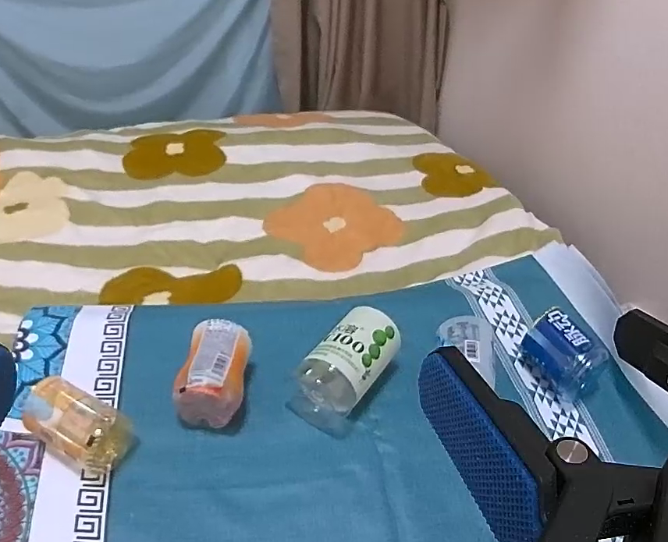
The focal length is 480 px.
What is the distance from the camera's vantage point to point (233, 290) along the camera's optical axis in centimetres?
80.6

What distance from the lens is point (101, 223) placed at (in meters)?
0.908

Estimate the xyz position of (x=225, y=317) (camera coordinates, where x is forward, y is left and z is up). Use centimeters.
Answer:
(51.7, 11.8, -5.2)

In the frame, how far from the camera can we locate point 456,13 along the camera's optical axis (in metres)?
1.359

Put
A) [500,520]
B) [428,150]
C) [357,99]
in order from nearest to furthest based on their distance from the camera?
[500,520] < [428,150] < [357,99]

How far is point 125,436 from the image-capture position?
14.19 inches

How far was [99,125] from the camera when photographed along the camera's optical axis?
1.467m

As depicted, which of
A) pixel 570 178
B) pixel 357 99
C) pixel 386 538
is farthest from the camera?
pixel 357 99

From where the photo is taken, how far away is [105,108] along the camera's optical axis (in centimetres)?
144.2

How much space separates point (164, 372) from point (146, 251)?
487 mm

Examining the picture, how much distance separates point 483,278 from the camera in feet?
2.064

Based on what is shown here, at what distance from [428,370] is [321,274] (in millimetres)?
764

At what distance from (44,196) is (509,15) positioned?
51.18 inches

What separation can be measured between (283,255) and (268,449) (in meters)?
0.546

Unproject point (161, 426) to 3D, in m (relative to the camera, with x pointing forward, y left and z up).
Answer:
(0.396, 0.147, -0.144)

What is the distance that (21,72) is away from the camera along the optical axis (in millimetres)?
1242

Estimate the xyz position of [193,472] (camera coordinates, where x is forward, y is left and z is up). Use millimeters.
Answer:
(367, 109, -173)

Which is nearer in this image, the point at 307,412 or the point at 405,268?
the point at 307,412

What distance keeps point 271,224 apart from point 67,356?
59.0 centimetres

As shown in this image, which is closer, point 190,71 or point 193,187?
point 193,187

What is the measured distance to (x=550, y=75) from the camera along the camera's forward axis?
3.524 feet

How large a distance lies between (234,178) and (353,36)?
0.757m
